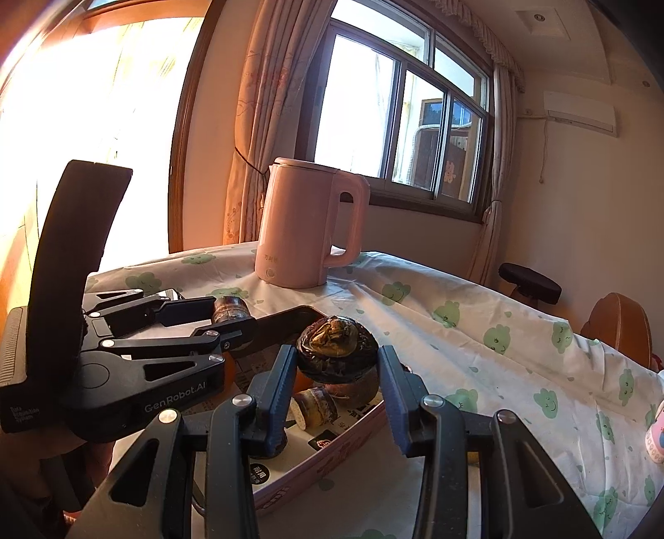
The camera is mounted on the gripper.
The estimated distance from the dark round fruit near (337, 353) to pixel (279, 326) is 17 cm.
Comparing how far the dark round fruit near (337, 353) and pixel (529, 156) are from the camera, the nearer is the dark round fruit near (337, 353).
By my estimate, pixel (220, 85) is 71 cm from the camera.
Pixel (532, 198) has a depth from the camera of 176 cm.
The distance of pixel (529, 156) from pixel (245, 131) is about 246 cm.
Pixel (342, 286) is at a depth of 46 cm.
Pixel (245, 131) is at a depth of 80 cm.
